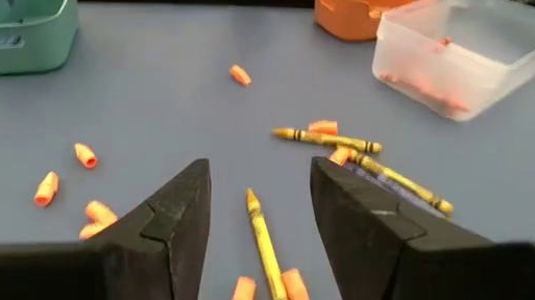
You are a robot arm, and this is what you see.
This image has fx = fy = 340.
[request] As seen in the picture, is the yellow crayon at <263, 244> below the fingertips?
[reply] Yes.
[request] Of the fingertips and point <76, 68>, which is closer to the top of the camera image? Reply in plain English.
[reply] Point <76, 68> is nearer the top of the camera image than the fingertips.
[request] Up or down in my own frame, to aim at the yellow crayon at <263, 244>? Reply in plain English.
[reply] Looks like down.
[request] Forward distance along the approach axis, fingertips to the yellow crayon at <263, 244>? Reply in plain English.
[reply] About 7.7 cm along the axis.
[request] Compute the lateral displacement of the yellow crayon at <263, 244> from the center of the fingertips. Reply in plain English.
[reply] I'd say 1.2 cm right.
